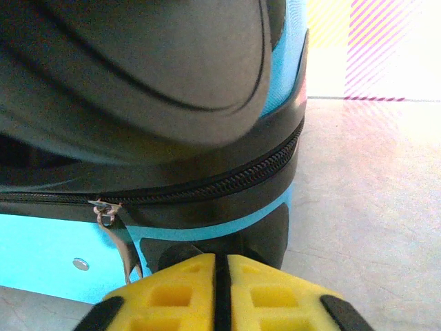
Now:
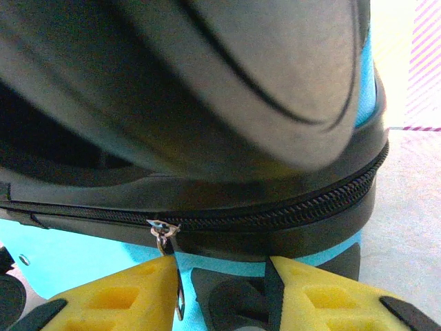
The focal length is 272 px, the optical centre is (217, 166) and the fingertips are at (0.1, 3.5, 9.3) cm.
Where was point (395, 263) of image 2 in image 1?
[323, 208]
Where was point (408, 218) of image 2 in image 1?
[338, 171]
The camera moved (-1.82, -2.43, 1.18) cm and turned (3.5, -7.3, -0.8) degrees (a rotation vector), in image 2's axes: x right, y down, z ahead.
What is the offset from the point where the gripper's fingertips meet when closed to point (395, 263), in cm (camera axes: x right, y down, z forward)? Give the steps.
In image 1: (323, 208)
Lens distortion: small
Without the rotation = (323, 208) rotated by (-3.5, 7.3, 0.8) degrees = (366, 230)
Disparity in y = 230 - 263 = -33 px
Pixels from centre = 230 - 166 = 64 px
Depth = (focal length * move down - pixels from centre * move ahead) / disparity = (272 * (-2.43) - 64 * 1.18) / (-33) = (-660.96 - 75.52) / (-33) = -736.48 / (-33) = 22.3 cm
Right of the camera: about 14.8 cm
Down from the camera: about 8.1 cm
From the fingertips = (right, down, depth) - fingertips = (14.8, 8.1, 22.3) - (0.1, 3.5, 9.3) = (14.7, 4.6, 13.0) cm
Between the fingers? no
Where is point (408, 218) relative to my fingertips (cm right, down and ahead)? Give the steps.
In image 1: (338, 171)
Lens distortion: small
Without the rotation = (338, 171) rotated by (-3.5, 7.3, 0.8) degrees = (383, 191)
Disparity in y = 191 - 218 = -27 px
Pixels from centre = 191 - 166 = 25 px
Depth = (focal length * move down - pixels from centre * move ahead) / disparity = (272 * (-2.43) - 25 * 1.18) / (-27) = (-660.96 - 29.5) / (-27) = -690.46 / (-27) = 25.6 cm
Right of the camera: about 18.2 cm
Down from the camera: about 4.9 cm
From the fingertips = (right, down, depth) - fingertips = (18.2, 4.9, 25.6) - (0.1, 3.5, 9.3) = (18.1, 1.4, 16.3) cm
Between the fingers? no
